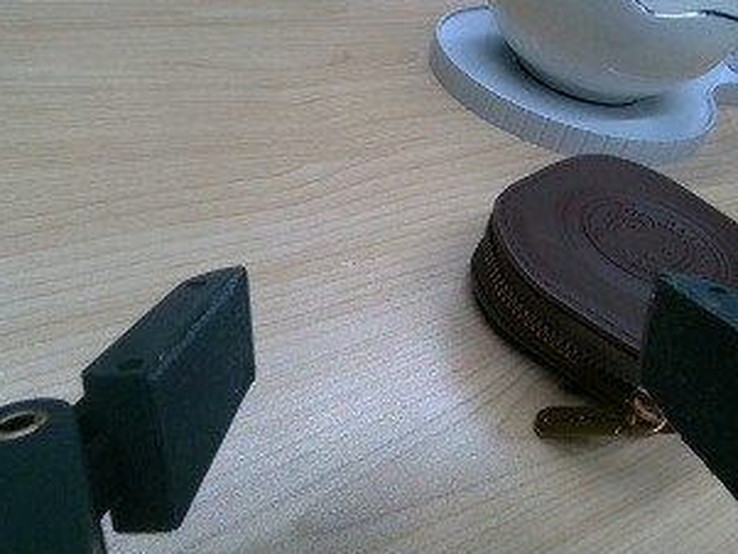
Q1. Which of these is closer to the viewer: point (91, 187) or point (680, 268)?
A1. point (680, 268)

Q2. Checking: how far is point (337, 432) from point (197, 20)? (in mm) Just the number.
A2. 253

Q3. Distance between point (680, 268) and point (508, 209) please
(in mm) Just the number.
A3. 57

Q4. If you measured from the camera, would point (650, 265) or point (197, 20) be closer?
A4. point (650, 265)

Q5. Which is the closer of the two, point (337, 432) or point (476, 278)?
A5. point (337, 432)

